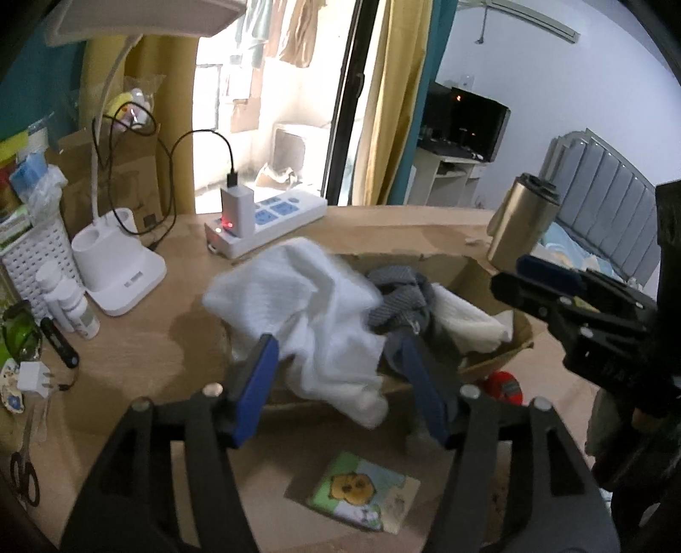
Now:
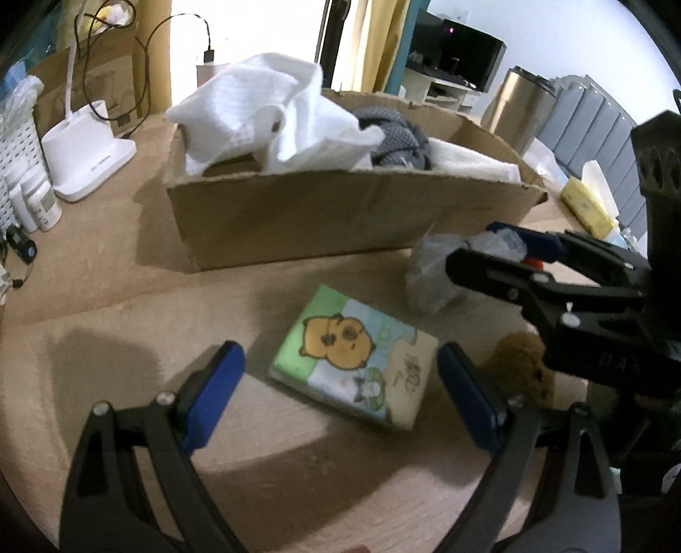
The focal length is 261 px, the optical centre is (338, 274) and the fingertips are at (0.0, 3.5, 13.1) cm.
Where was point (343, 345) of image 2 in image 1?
[356, 491]
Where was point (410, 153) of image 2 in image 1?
[417, 312]
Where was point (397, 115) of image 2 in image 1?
[408, 272]
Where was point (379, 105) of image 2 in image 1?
[393, 264]
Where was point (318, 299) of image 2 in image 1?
[340, 461]
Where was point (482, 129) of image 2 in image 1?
[484, 264]
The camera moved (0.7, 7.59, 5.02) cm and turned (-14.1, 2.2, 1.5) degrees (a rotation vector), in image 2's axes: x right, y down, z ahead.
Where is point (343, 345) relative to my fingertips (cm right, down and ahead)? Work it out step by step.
Match in image 1: (356, 491)
Lens distortion: too large to triangulate
Depth ≈ 10.4 cm
Right of the camera = (x - centre x) · depth / focal length = (343 - 338) · 10.4 / 261 = 0.2 cm
Down from the camera = (y - centre y) · depth / focal length = (345 - 274) · 10.4 / 261 = 2.8 cm
From the fingertips = (right, down, depth) - fingertips = (0.2, 2.8, 10.4) - (0.0, 3.5, 13.1) = (0.2, -0.7, -2.7) cm
Is that point where the fingertips would close? maybe
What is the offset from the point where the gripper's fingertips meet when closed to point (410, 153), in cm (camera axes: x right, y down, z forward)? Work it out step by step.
Match in image 1: (417, 312)
Lens distortion: too large to triangulate
Depth ≈ 19.4 cm
Right of the camera ≈ 5.9 cm
Down from the camera ≈ -10.1 cm
From the fingertips = (right, down, depth) - fingertips = (5.9, -10.1, 19.4) - (0.0, 3.5, 13.1) = (5.9, -13.6, 6.3) cm
Is that point where the fingertips would close? no
